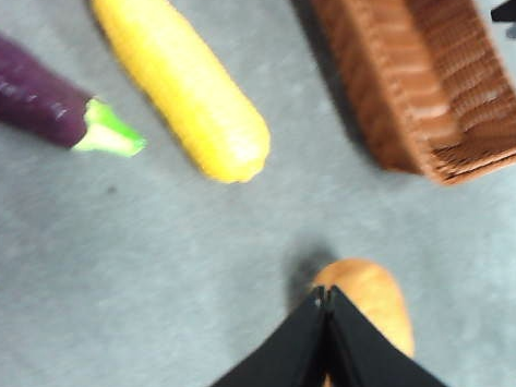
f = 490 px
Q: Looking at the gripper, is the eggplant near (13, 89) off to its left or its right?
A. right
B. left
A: B. left
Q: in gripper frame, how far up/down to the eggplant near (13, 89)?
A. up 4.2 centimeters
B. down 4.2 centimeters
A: A. up 4.2 centimeters
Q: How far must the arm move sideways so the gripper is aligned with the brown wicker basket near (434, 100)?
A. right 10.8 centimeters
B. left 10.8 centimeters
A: A. right 10.8 centimeters
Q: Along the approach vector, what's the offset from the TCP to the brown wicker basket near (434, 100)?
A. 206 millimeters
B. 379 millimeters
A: B. 379 millimeters
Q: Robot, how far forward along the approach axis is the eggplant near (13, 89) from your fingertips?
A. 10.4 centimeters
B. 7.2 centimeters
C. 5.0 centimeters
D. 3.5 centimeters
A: A. 10.4 centimeters
